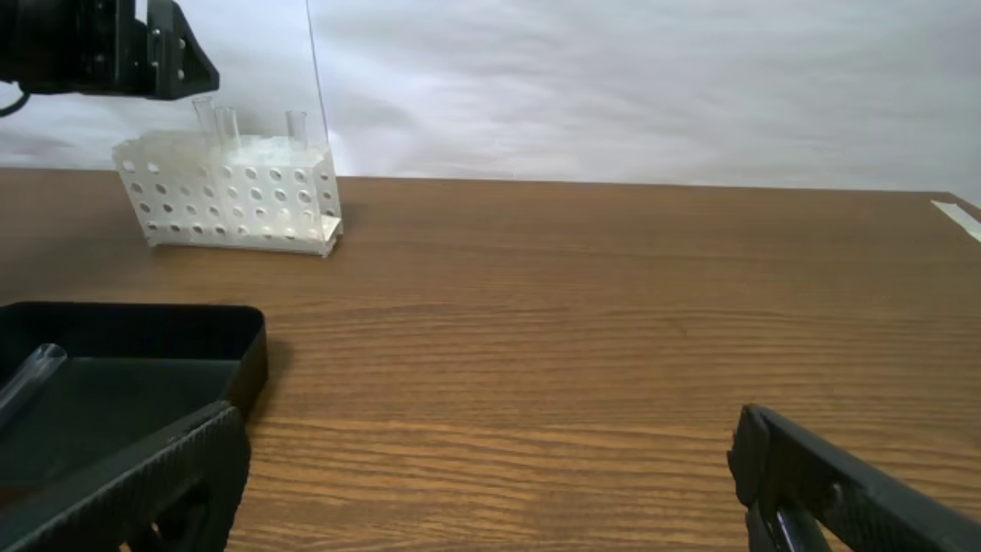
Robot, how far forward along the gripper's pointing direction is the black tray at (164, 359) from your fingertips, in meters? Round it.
0.20 meters.
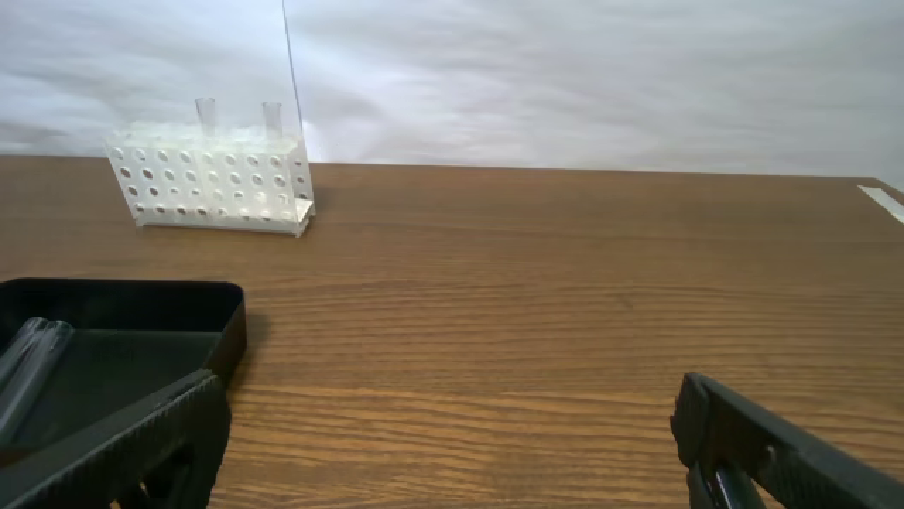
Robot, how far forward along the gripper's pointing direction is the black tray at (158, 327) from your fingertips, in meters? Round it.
0.20 meters.
